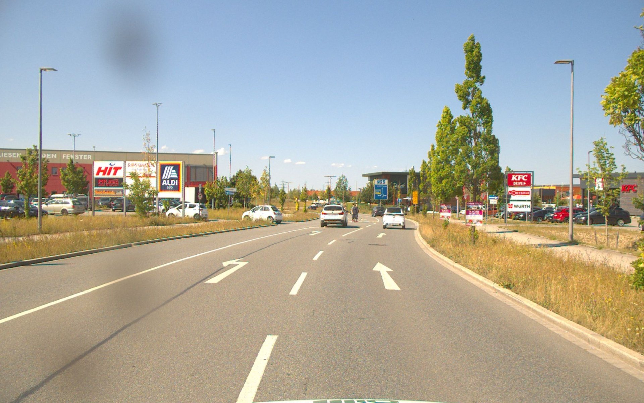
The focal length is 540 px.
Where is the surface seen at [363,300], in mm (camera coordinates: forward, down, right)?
(8663, 1558, 583)

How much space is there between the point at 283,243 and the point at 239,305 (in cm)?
1309

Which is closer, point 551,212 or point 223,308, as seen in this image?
point 223,308

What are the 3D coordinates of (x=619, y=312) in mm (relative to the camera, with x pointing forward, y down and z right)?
(6268, 1264, 3384)

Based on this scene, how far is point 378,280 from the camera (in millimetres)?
10957

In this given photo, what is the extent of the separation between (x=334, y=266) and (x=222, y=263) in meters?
2.81

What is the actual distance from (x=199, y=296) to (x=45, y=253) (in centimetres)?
948

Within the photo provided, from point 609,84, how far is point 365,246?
13.1 meters

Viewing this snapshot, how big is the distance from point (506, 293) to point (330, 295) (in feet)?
10.4

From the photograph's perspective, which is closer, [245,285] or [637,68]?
[637,68]

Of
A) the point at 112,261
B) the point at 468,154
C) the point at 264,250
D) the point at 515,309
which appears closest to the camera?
the point at 515,309

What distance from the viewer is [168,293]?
915cm

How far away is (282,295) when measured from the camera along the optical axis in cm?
909

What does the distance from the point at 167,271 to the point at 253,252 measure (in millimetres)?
4957

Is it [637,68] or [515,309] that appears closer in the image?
[637,68]

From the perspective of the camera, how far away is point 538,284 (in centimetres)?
918

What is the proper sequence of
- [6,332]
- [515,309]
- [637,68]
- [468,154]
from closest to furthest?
[6,332] → [637,68] → [515,309] → [468,154]

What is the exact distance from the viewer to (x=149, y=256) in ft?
52.1

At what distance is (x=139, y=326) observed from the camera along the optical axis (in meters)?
6.53

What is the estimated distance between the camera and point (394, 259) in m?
15.8

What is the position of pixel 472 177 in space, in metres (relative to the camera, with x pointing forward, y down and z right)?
(19.54, -0.72, 5.23)

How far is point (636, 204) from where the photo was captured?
74.9 ft

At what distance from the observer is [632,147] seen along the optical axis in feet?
25.4
